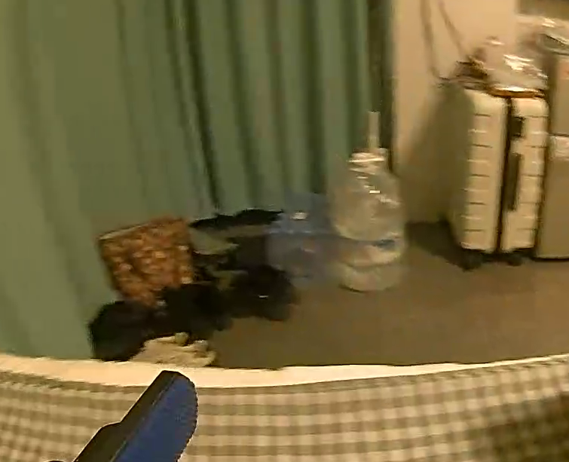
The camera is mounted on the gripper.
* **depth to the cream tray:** Cream tray not visible.
* **true distance the suitcase seen at <498, 172> to pixel <166, 436>:** 1.54 m.
